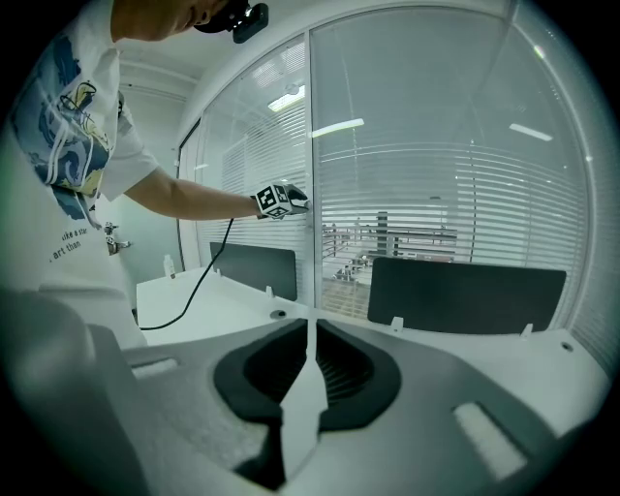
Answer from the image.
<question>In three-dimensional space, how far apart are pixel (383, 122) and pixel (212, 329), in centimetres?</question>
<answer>around 96.5 cm</answer>
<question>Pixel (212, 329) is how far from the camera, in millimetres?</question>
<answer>around 444 mm</answer>
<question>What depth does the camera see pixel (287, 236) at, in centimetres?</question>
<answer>around 63.6 cm</answer>
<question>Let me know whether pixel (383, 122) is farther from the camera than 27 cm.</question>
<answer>yes</answer>
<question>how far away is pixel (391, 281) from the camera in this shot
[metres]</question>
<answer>around 0.414 m</answer>
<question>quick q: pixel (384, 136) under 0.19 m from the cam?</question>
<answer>no</answer>
